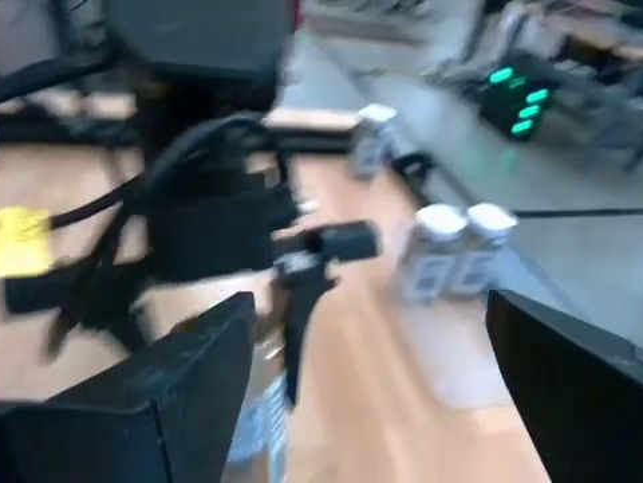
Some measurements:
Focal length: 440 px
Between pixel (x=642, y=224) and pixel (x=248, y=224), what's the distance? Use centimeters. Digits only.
319.5
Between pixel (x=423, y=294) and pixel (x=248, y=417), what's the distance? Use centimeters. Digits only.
31.1
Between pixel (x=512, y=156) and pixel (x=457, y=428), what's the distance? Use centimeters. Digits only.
310.3
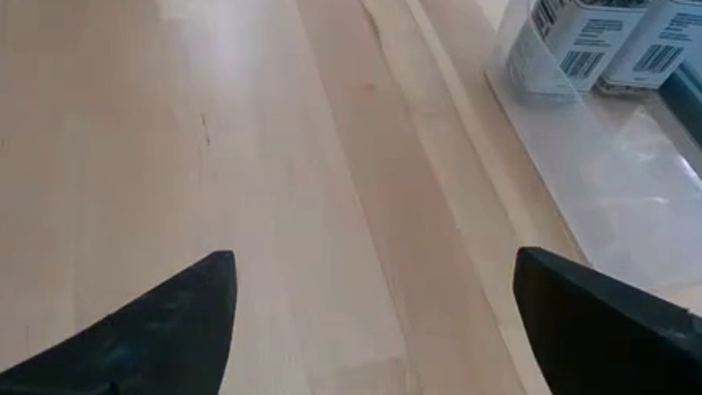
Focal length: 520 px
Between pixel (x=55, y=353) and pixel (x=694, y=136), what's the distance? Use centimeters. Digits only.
39.5
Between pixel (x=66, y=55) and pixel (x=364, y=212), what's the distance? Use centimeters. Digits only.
19.6
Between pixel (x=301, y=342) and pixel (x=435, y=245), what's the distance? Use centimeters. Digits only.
8.7
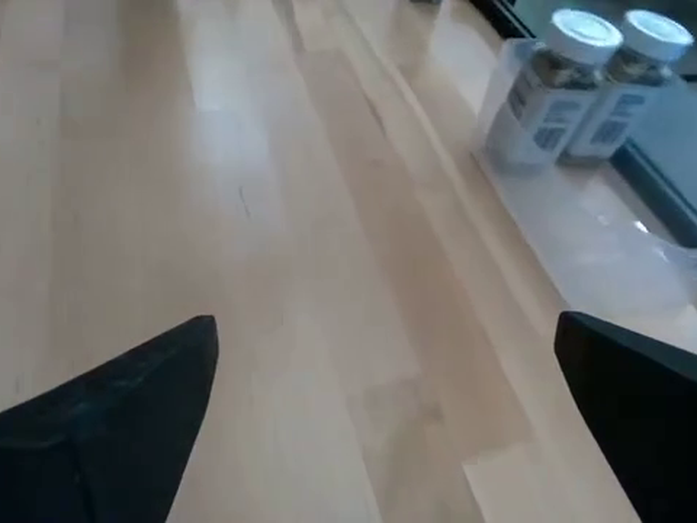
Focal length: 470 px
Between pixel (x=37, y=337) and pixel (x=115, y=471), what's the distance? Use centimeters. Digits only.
20.5
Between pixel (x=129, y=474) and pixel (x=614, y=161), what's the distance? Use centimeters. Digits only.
43.1
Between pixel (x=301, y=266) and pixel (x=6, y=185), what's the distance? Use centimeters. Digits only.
18.8
